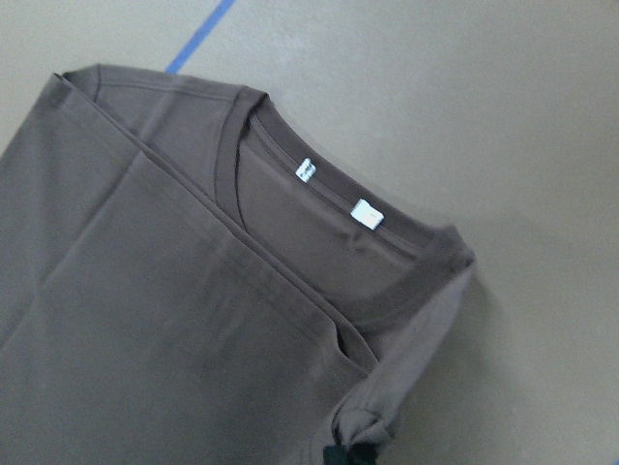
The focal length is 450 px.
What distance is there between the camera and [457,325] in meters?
0.280

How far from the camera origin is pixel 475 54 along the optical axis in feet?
0.975

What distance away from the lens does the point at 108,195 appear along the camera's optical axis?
356 mm

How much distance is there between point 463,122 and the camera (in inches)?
11.59

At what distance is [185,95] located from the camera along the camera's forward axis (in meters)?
0.347

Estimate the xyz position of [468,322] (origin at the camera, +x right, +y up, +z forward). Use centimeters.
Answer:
(9.8, -5.7, 27.9)

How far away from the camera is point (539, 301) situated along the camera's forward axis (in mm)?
271

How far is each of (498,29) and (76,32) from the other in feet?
1.122

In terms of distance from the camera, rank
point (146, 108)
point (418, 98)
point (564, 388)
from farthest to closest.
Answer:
1. point (146, 108)
2. point (418, 98)
3. point (564, 388)

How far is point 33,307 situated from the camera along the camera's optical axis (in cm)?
36.3

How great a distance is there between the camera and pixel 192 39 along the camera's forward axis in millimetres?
354

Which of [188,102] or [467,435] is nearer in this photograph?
[467,435]

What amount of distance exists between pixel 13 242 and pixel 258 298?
0.226 m

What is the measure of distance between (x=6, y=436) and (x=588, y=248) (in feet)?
1.467

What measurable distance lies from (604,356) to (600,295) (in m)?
0.035

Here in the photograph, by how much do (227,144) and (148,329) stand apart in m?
0.150

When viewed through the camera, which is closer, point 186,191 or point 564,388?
point 564,388

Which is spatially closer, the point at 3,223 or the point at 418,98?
the point at 418,98

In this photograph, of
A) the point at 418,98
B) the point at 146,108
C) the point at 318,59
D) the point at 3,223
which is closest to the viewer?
the point at 418,98

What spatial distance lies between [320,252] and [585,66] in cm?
20.5

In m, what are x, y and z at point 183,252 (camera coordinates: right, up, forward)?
(-0.095, -0.016, 0.334)

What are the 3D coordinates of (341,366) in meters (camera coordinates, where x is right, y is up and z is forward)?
(0.020, -0.089, 0.294)

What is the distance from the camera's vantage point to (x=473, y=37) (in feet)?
0.980
